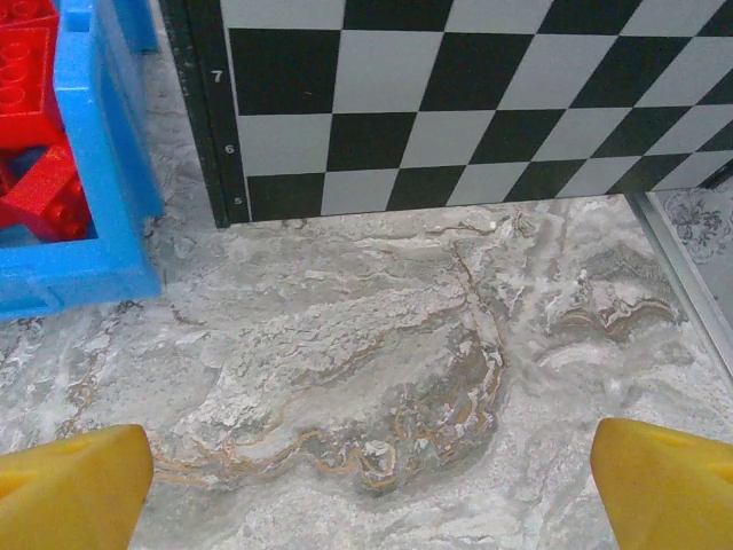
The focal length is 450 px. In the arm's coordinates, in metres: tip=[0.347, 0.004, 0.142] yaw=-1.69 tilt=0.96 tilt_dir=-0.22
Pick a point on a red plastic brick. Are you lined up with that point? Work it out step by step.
Red plastic brick: pixel (47, 201)
Going straight down, the gripper lands at: (334, 488)
Error right in the picture ≈ -0.138 m
Error up in the picture ≈ 0.118 m
Picture right, in the arm's axes = (cos(yaw), sin(yaw)) = (cos(-1.69), sin(-1.69)) = (-0.119, -0.993)
Picture up, in the arm's axes = (-sin(yaw), cos(yaw)) = (0.993, -0.119)
Move = error right × picture right + error up × picture up = -0.138 × (-0.119, -0.993) + 0.118 × (0.993, -0.119) = (0.134, 0.123) m
Goal = tip + move = (0.347, 0.004) + (0.134, 0.123) = (0.481, 0.127) m
Distance to move = √(0.134² + 0.123²) = 0.182 m
Lined up (within 0.02 m)? 0.182 ≥ 0.02, so no
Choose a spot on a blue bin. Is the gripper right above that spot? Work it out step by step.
Blue bin: pixel (105, 34)
Going straight down, the gripper lands at: (334, 488)
Error right in the picture ≈ -0.099 m
Error up in the picture ≈ 0.152 m
Picture right, in the arm's axes = (cos(yaw), sin(yaw)) = (cos(-1.69), sin(-1.69)) = (-0.119, -0.993)
Picture up, in the arm's axes = (-sin(yaw), cos(yaw)) = (0.993, -0.119)
Move = error right × picture right + error up × picture up = -0.099 × (-0.119, -0.993) + 0.152 × (0.993, -0.119) = (0.163, 0.080) m
Goal = tip + move = (0.347, 0.004) + (0.163, 0.080) = (0.510, 0.084) m
Distance to move = √(0.163² + 0.080²) = 0.182 m
Lined up (within 0.02 m)? 0.182 ≥ 0.02, so no
